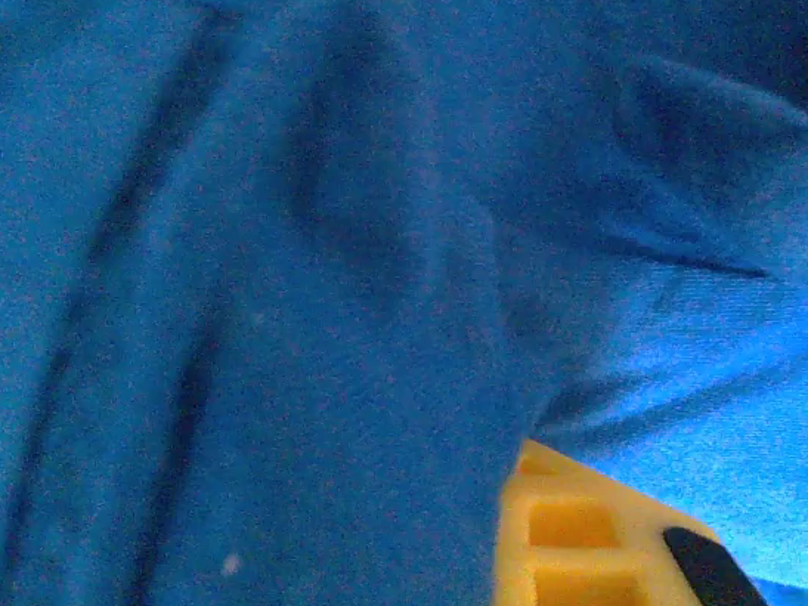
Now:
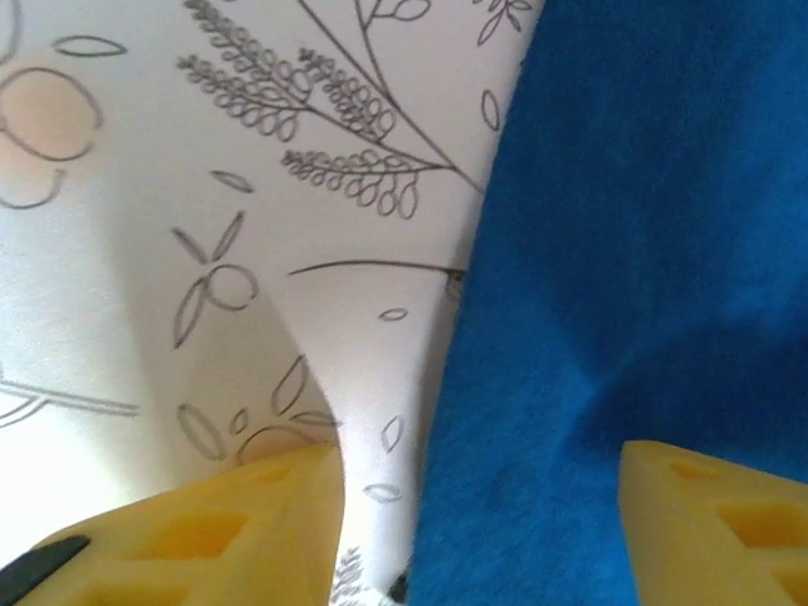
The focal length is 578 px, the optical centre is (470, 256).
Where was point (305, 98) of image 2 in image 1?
out of view
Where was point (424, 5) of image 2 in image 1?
out of view
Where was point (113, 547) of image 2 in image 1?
on the gripper
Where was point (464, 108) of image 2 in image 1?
out of view
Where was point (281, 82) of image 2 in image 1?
out of view
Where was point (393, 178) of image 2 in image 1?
out of view
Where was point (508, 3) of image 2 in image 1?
out of view
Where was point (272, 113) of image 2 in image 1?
out of view
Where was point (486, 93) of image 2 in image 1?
out of view
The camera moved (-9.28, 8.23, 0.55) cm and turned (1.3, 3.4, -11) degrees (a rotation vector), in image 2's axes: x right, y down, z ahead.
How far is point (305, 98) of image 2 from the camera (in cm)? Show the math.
Match in image 1: out of view, so can't triangulate
Estimated depth ≈ 7.4 cm
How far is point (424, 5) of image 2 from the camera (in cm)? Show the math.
Match in image 1: out of view, so can't triangulate
Estimated depth ≈ 7.5 cm
